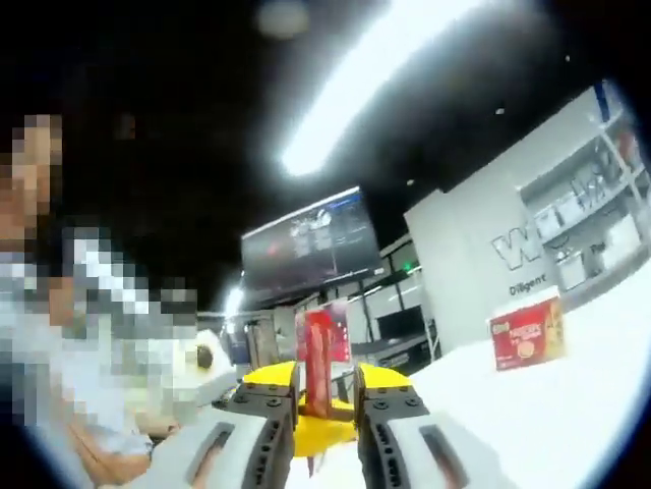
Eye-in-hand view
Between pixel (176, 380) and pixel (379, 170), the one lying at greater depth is pixel (379, 170).
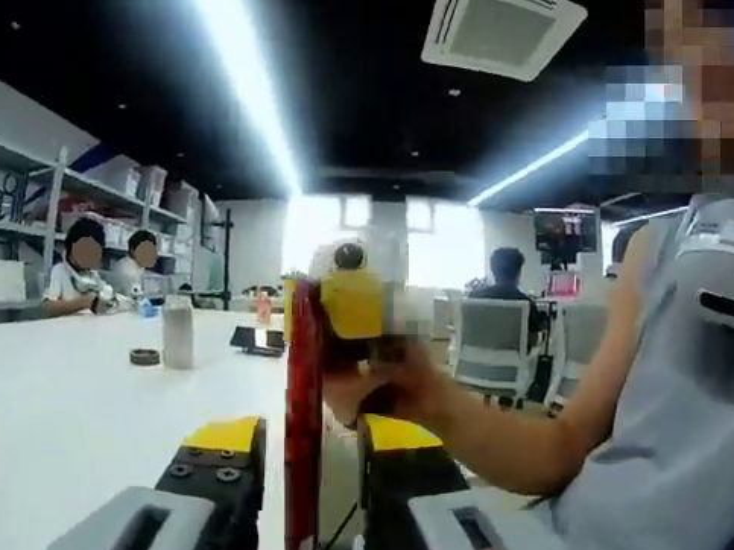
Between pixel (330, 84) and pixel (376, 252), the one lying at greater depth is pixel (330, 84).
